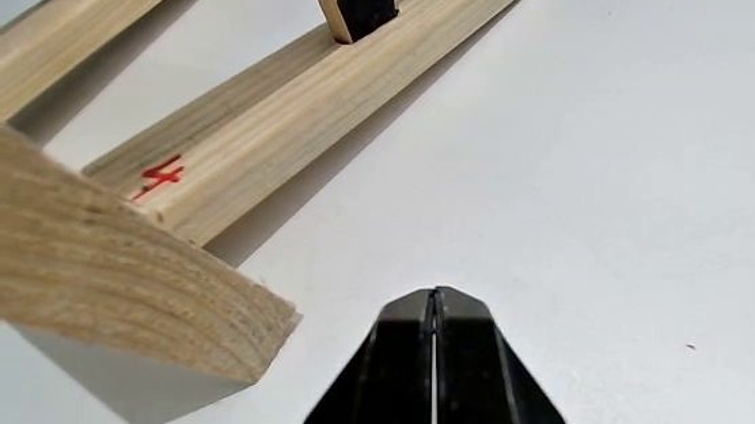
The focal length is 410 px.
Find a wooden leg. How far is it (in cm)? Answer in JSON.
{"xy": [91, 275], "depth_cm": 7.9}
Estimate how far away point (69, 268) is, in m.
0.076
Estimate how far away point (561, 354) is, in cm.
10.8
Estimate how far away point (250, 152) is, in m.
0.125
